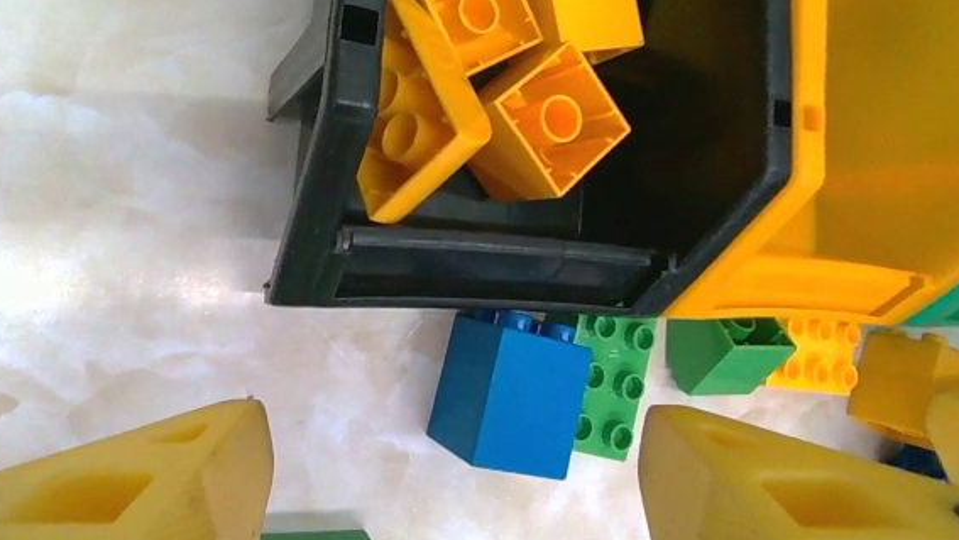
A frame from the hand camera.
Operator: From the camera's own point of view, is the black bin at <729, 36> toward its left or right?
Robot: Right.
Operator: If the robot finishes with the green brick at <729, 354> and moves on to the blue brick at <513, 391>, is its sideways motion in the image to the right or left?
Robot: Left.
